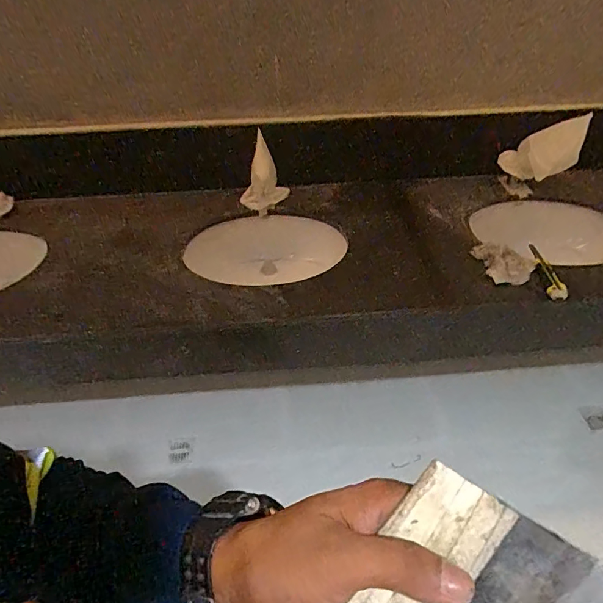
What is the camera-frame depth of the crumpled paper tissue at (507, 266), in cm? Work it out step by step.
Edge pixels: (470, 252), (530, 277)
Actual size parallel to the image plane ≈ 16.0 cm
Apparent size = √((530 - 470)² + (277 - 252)²) = 65 px
Focal length ≈ 430 px
Distance = focal length · actual size / apparent size = 430 · 16.0 / 65 = 105.8 cm
